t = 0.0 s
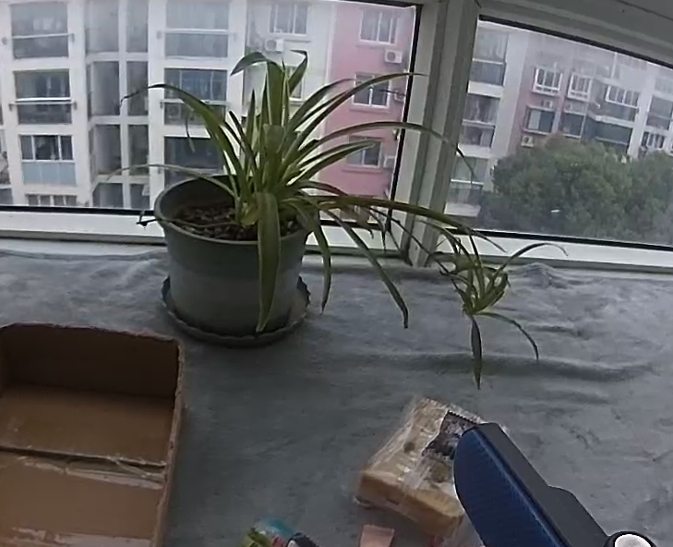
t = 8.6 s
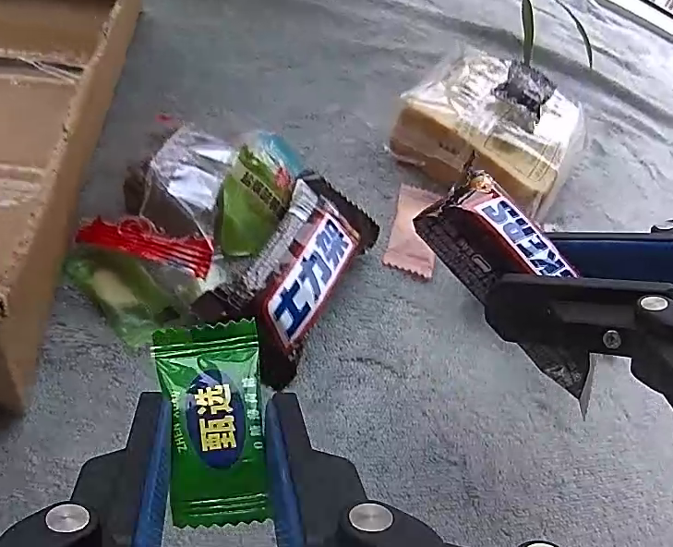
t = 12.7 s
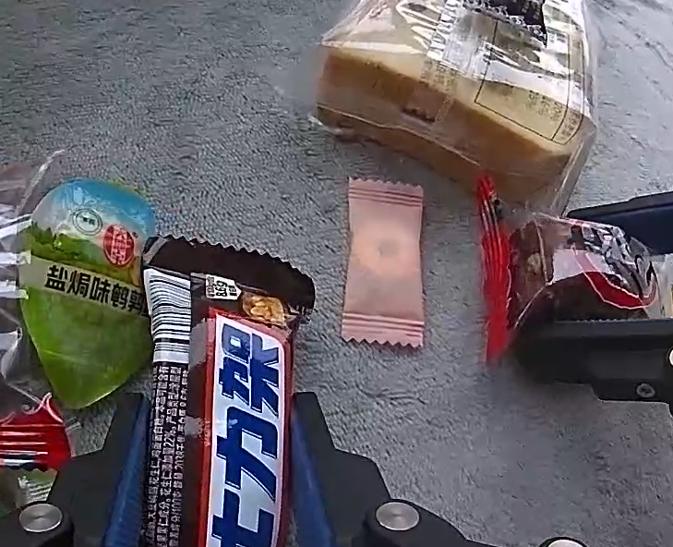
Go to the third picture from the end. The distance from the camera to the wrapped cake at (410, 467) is 379 millimetres.
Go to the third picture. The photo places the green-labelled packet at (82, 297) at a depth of 109 millimetres.
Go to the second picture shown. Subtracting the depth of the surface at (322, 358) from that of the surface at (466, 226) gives -62 millimetres.
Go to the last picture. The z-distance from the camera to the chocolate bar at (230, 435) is 104 millimetres.
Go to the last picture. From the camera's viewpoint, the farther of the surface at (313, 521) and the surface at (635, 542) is the surface at (635, 542).
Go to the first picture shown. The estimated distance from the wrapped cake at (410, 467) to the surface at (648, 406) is 318 millimetres.
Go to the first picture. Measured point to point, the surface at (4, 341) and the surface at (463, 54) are 533 millimetres apart.
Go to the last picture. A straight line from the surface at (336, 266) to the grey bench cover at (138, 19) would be 112 millimetres long.
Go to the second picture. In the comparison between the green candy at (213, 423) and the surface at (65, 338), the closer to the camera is the green candy at (213, 423).
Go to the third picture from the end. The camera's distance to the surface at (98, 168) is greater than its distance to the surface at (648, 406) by 110 millimetres.
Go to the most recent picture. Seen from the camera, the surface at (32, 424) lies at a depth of 94 millimetres.
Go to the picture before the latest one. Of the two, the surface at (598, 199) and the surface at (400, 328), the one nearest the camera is the surface at (400, 328).
